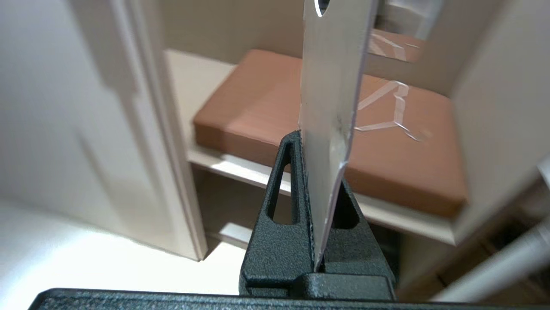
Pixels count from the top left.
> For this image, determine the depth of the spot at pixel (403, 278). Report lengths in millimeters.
846 mm
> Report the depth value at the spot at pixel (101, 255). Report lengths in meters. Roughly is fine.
0.96 m
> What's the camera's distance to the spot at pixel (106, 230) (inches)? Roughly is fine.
40 in
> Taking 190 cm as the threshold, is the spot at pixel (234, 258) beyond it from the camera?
no
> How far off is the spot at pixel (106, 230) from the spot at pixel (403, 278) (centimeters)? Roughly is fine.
104 cm
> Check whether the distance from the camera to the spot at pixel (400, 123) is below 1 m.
yes
